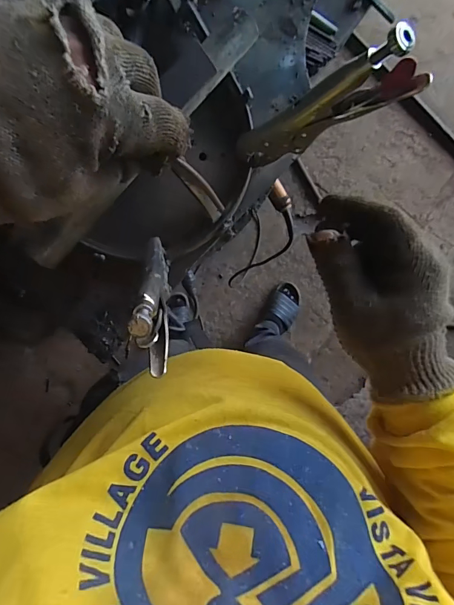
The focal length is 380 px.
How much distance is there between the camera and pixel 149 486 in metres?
0.215

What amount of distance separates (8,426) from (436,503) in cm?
124.3

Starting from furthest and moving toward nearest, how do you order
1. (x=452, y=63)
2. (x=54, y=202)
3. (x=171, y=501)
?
(x=452, y=63), (x=171, y=501), (x=54, y=202)

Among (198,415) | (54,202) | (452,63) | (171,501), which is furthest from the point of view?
(452,63)

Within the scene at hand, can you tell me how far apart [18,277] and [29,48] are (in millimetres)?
1137

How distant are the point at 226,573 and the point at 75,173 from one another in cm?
20.6

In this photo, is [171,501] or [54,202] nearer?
[54,202]

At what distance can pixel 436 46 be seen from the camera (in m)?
1.242

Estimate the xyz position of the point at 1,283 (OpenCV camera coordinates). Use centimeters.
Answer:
(-66.7, -5.6, 113.6)

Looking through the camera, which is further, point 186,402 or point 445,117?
point 445,117

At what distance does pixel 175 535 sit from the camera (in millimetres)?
195

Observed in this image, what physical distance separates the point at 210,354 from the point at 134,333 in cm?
13.2

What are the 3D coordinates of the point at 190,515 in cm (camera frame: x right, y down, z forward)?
(-1.9, 11.2, 20.3)

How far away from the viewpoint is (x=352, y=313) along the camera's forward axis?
0.258 meters

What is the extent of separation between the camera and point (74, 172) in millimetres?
178

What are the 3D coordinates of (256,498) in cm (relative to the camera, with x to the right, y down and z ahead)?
(1.6, 11.0, 21.6)

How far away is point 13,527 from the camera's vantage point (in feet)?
0.594

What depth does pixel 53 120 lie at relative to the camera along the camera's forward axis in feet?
0.528

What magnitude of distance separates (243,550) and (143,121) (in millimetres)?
220

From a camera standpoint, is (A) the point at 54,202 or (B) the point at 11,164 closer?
(B) the point at 11,164

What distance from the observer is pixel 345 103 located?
0.917 feet

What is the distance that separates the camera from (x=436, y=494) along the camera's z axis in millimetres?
267

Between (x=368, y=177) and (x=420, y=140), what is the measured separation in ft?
0.655
